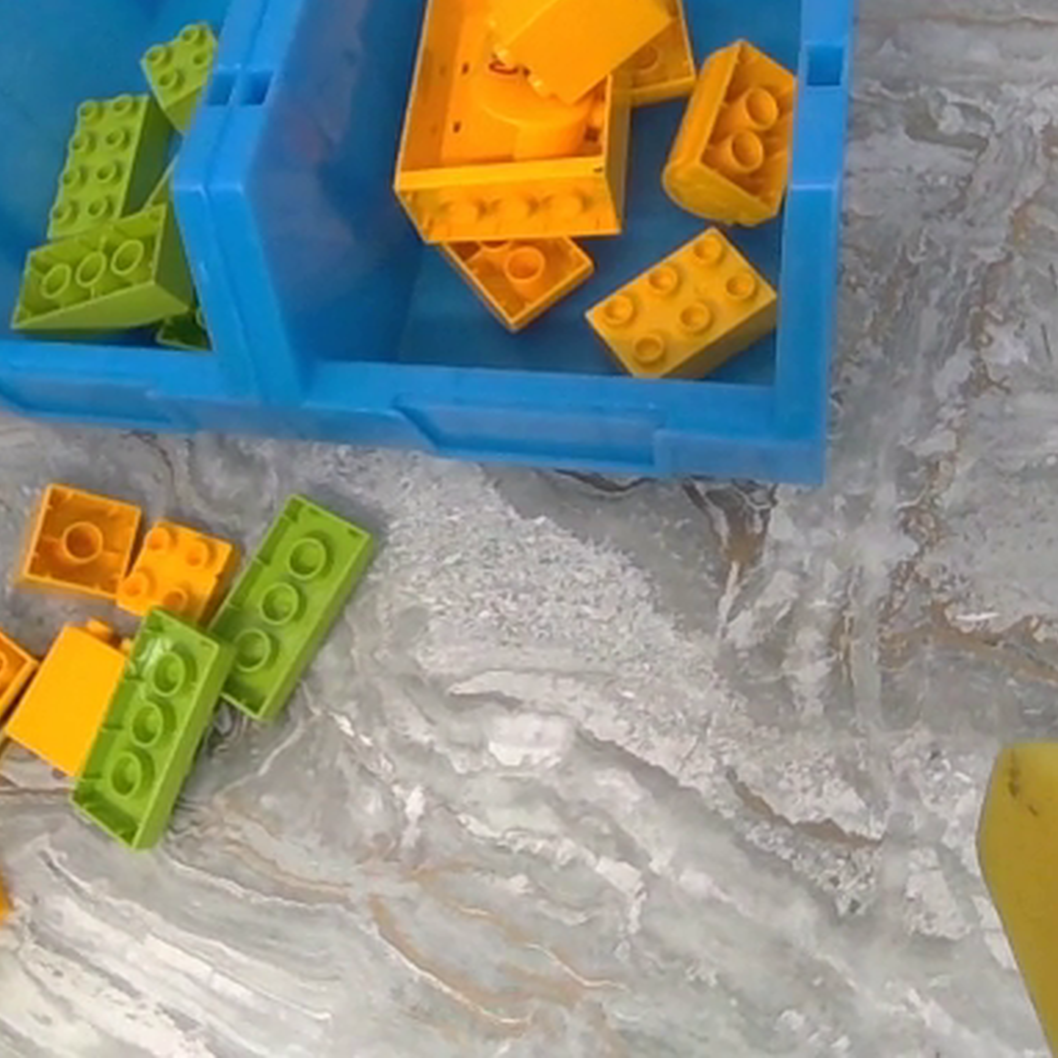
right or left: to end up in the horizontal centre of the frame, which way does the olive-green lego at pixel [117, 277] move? right
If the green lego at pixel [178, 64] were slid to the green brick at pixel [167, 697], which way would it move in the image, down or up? down
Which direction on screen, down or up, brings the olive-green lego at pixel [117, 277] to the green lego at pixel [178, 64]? up
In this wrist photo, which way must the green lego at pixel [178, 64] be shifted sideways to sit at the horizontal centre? right
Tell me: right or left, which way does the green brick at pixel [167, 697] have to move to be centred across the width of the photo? right
